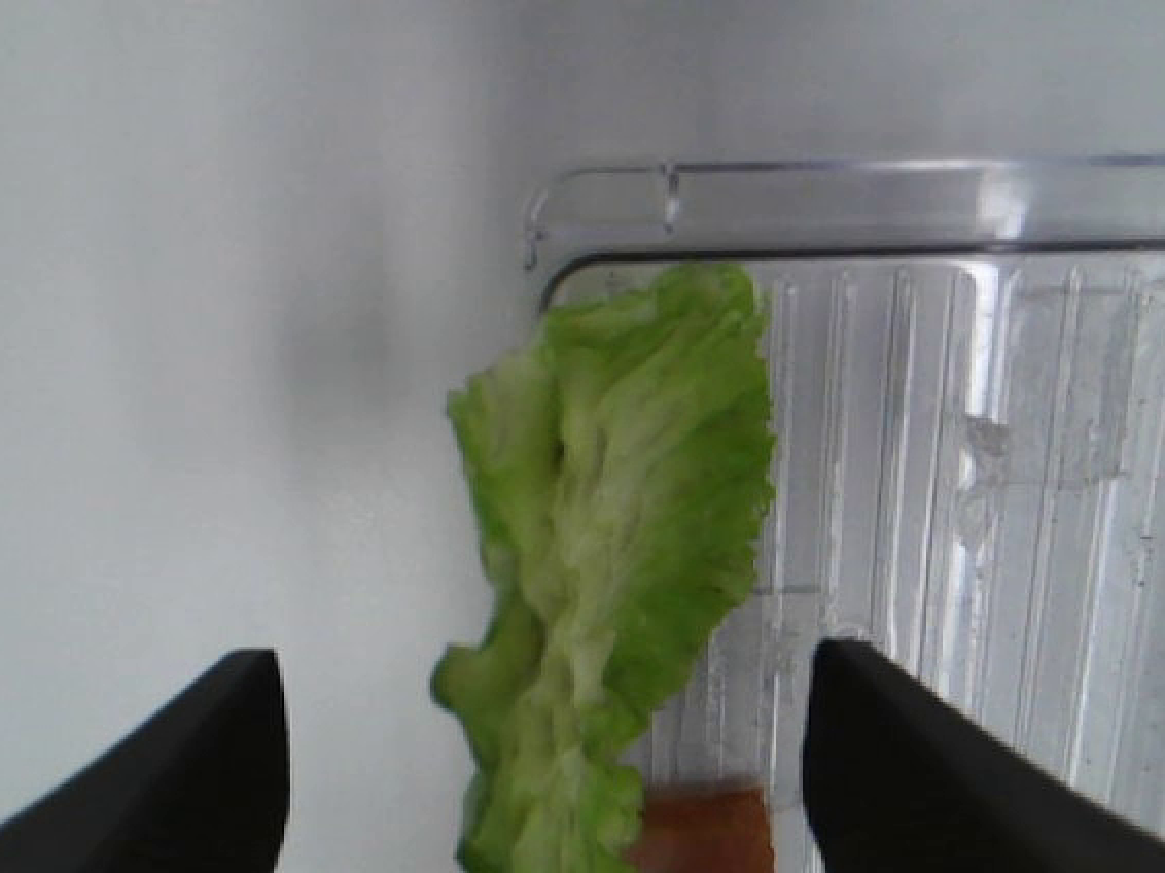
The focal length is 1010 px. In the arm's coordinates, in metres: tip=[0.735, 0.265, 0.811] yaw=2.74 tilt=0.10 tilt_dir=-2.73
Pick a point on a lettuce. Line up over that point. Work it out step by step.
Lettuce: at (614, 441)
Where the gripper would land: (542, 716)
Error right in the image ≈ 0.016 m
Error up in the image ≈ 0.020 m
Image right, in the arm's axes = (cos(yaw), sin(yaw)) = (cos(2.74), sin(2.74)) = (-0.920, 0.391)
Image up, in the arm's axes = (-sin(yaw), cos(yaw)) = (-0.391, -0.920)
Move = error right * image right + error up * image up = 0.016 * (-0.920, 0.391) + 0.020 * (-0.391, -0.920) = (-0.023, -0.012) m
Goal = tip + move = (0.735, 0.265) + (-0.023, -0.012) = (0.712, 0.253) m
Distance to move = sqrt((-0.023)^2 + (-0.012)^2) = 0.026 m
Lined up before the move (within 0.02 m)? 0.026 >= 0.02, so no
